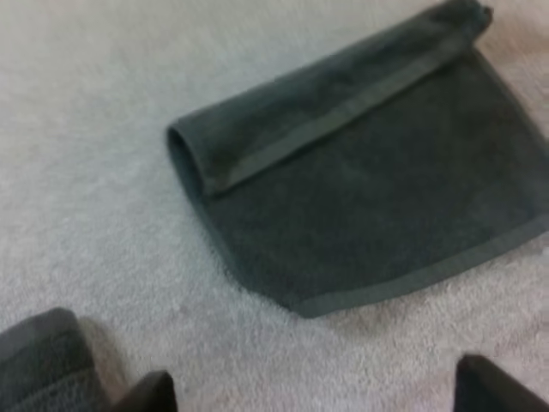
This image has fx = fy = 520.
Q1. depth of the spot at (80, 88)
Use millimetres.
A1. The spot at (80, 88) appears at a camera distance of 381 mm.

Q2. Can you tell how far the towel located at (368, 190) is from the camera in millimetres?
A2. The distance from the camera to the towel located at (368, 190) is 372 mm.

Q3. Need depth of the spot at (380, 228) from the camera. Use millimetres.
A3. The spot at (380, 228) sits 363 mm from the camera.

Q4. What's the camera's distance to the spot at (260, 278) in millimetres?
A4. As far as I can tell, the spot at (260, 278) is 344 mm from the camera.

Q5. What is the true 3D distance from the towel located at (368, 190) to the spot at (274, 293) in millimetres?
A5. In the real scene, the towel located at (368, 190) and the spot at (274, 293) are separated by 101 mm, point to point.

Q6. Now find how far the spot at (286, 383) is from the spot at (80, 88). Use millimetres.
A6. The real-world distance between the spot at (80, 88) and the spot at (286, 383) is approximately 252 mm.

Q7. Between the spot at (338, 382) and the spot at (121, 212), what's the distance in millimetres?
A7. From the spot at (338, 382) to the spot at (121, 212) it is 180 mm.

